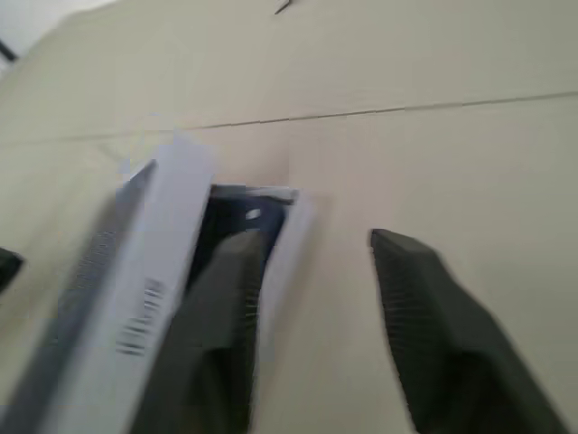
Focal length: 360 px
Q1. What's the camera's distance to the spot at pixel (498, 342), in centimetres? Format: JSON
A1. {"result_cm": 6}

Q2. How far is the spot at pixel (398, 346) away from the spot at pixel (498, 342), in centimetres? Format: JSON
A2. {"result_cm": 2}

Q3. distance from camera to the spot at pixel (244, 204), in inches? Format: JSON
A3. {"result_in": 7}

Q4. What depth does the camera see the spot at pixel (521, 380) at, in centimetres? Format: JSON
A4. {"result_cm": 6}

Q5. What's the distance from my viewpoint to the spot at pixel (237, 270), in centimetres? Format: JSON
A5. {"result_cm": 7}

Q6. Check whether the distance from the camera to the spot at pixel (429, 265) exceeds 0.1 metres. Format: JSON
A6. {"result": false}

